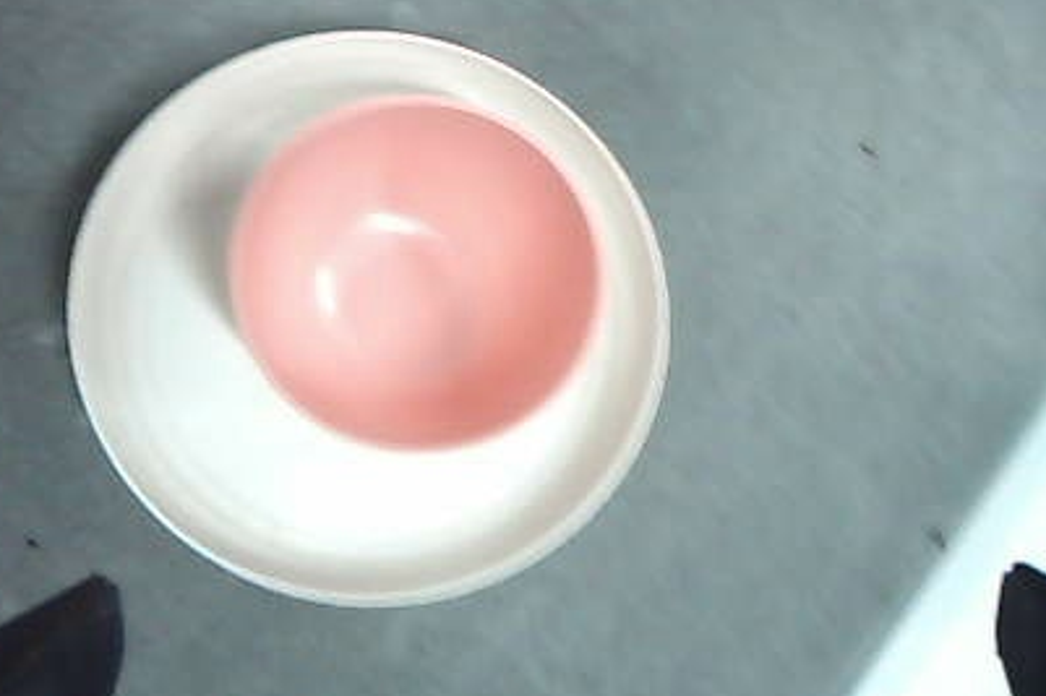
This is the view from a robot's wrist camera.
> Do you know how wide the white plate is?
20.6 cm
